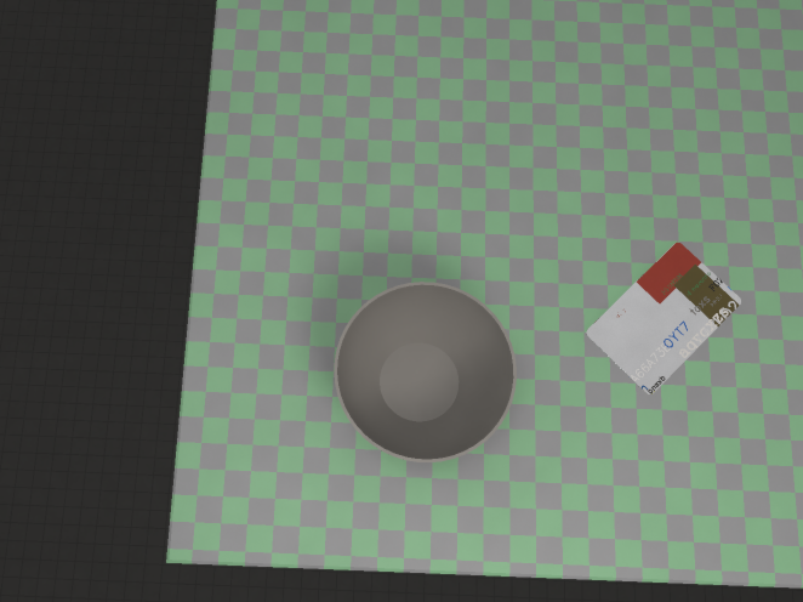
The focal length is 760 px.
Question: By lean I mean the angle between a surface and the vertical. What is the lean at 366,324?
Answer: around 23 deg

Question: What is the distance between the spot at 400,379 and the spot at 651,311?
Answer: around 16.1 cm

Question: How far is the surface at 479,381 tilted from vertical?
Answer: around 39 deg

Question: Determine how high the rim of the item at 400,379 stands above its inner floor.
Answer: around 4.6 cm

